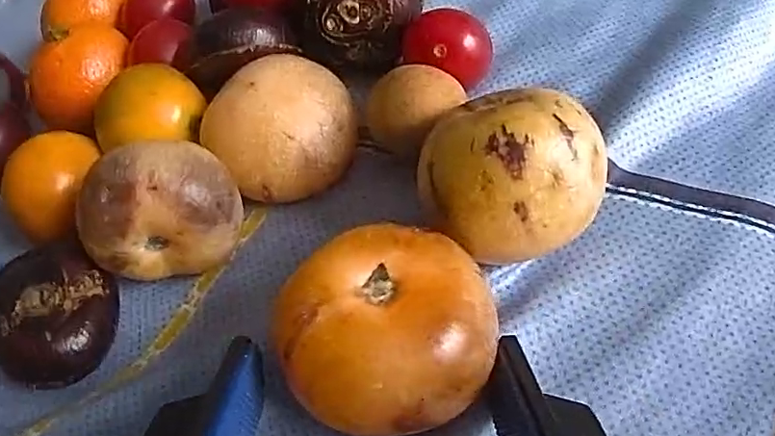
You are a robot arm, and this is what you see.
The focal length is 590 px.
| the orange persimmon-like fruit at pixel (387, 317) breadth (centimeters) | 4.0 |
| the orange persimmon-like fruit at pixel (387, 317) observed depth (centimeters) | 10.0 |
